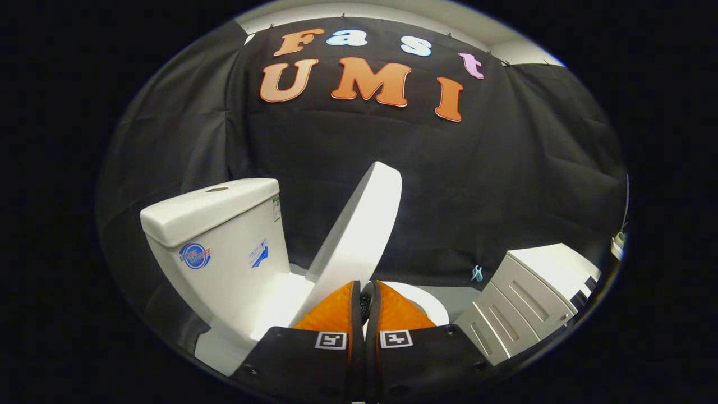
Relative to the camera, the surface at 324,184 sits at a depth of 111.4 centimetres.
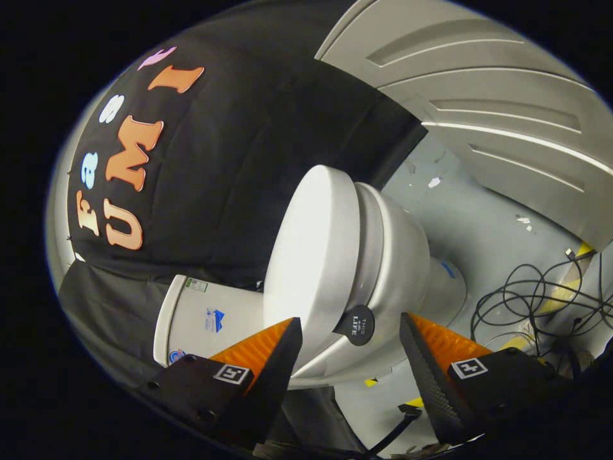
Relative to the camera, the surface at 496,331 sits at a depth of 23.1 centimetres.
